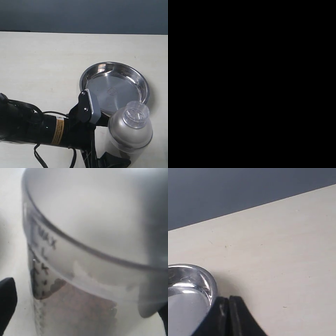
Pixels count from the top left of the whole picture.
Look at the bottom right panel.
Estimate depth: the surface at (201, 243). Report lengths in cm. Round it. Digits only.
53
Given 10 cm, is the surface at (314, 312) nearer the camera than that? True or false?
false
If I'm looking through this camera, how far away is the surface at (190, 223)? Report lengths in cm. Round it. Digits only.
94
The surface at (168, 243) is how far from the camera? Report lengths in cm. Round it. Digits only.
57
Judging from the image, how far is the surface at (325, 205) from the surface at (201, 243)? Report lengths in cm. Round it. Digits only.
28
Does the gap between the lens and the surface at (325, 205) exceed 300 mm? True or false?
true
